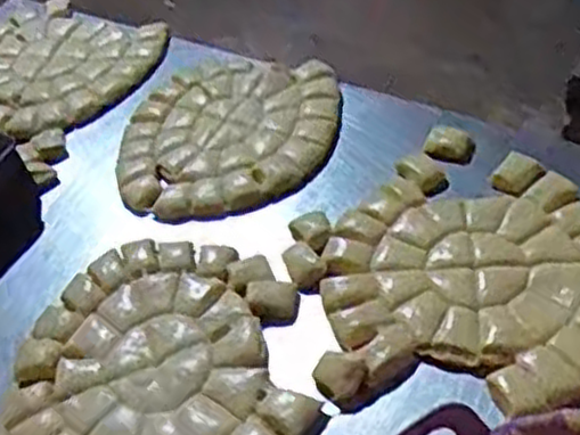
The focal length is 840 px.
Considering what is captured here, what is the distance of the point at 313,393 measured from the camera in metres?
0.611

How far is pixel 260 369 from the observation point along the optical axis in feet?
2.049

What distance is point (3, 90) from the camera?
90.2cm

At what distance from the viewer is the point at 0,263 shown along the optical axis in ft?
2.428

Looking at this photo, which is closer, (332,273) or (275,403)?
(275,403)

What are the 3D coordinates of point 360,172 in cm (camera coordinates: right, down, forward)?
(6.5, -4.2, 78.4)

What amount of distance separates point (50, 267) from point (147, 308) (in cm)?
13.4

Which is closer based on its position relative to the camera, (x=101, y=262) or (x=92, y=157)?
(x=101, y=262)

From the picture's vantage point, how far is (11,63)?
0.953 meters

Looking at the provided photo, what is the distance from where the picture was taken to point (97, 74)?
922 millimetres

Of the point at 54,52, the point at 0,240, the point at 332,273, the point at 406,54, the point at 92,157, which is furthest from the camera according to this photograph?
the point at 406,54

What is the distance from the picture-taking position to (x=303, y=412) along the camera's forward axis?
599 mm

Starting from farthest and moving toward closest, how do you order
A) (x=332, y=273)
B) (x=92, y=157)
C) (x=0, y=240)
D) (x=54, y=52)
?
(x=54, y=52), (x=92, y=157), (x=0, y=240), (x=332, y=273)

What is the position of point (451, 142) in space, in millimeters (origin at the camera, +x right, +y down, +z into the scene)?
(145, -67, 758)

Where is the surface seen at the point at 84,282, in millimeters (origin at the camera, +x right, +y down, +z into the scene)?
(-172, 55, 704)

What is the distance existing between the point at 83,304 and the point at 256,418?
0.187 metres

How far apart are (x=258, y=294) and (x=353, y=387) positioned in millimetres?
115

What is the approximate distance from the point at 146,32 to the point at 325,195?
343mm

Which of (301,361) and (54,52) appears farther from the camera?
(54,52)

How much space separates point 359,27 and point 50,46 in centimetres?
134.0

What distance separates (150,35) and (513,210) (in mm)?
472

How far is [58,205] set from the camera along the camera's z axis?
0.799 meters

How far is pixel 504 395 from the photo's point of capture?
0.582 metres
